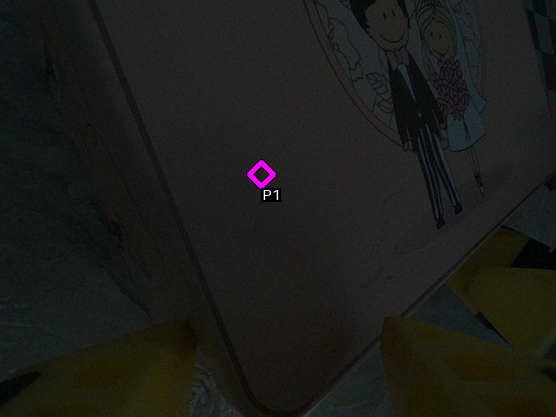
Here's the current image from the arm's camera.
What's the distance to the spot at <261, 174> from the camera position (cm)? 8.5 cm
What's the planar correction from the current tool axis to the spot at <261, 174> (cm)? Left: 0.7 cm and up: 4.3 cm
